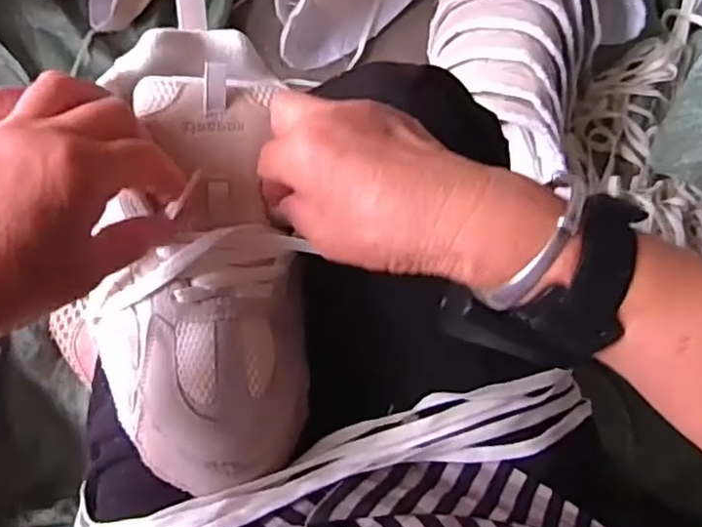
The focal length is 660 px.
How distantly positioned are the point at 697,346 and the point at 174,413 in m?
0.248

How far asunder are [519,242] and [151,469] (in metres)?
0.240

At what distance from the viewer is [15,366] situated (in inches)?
28.21

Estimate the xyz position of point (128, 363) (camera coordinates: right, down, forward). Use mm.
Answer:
(-124, 55, 362)

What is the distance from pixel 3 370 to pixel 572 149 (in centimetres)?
67.3

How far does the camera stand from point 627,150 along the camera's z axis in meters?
0.777

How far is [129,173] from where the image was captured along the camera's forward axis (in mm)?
285

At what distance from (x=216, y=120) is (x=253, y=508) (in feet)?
0.696

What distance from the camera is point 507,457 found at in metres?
0.376

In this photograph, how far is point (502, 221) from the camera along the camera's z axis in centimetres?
26.0

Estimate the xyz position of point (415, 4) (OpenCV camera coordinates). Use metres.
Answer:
(0.080, -0.318, 0.808)

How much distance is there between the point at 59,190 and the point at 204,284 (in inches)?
4.09

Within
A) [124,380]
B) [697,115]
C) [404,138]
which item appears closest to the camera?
[404,138]

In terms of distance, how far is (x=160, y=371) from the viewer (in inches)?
13.76

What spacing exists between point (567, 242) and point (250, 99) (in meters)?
0.180

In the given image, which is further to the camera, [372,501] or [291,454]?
[291,454]

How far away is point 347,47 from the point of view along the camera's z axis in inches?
31.32

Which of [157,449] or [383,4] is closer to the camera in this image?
[157,449]

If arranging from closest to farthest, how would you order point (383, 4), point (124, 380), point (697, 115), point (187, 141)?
point (187, 141)
point (124, 380)
point (697, 115)
point (383, 4)

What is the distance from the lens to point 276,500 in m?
0.366

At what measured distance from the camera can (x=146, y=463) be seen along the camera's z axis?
36.4 centimetres

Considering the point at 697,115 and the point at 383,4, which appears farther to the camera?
the point at 383,4

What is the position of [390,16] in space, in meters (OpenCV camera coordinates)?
(0.048, -0.303, 0.804)
